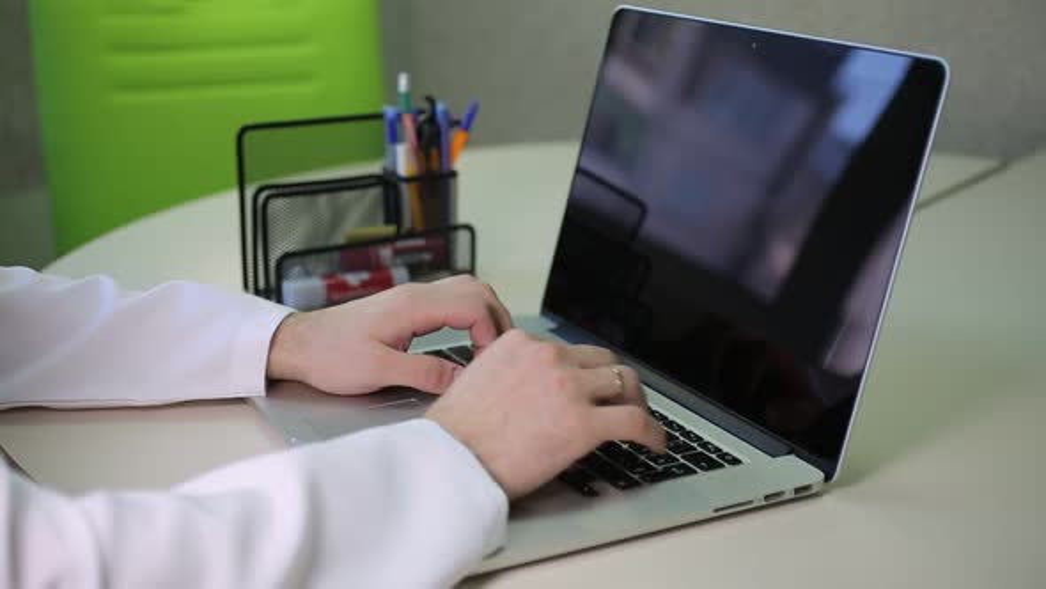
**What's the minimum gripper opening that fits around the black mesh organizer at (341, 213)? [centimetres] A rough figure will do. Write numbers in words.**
nineteen centimetres

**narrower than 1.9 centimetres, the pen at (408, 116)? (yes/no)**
yes

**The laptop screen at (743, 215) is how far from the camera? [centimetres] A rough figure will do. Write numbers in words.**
one hundred twenty-four centimetres

